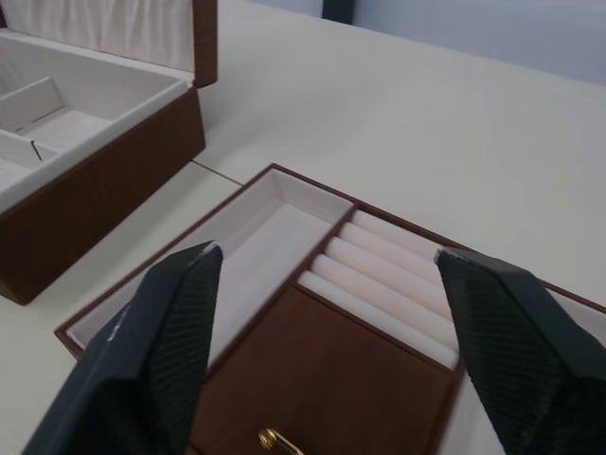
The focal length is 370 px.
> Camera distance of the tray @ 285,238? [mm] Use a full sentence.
The tray @ 285,238 lies at roughly 232mm from the camera.
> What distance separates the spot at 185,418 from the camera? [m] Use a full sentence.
The camera sees the spot at 185,418 at a depth of 0.071m.
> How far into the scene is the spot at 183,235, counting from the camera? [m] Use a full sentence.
The z-distance from the camera to the spot at 183,235 is 0.198m.
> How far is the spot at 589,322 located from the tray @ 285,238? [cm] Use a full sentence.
The 3D distance between the spot at 589,322 and the tray @ 285,238 comes to 16.4cm.
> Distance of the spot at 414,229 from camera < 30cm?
Yes
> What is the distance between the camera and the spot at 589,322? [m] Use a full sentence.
The spot at 589,322 appears at a camera distance of 0.176m.
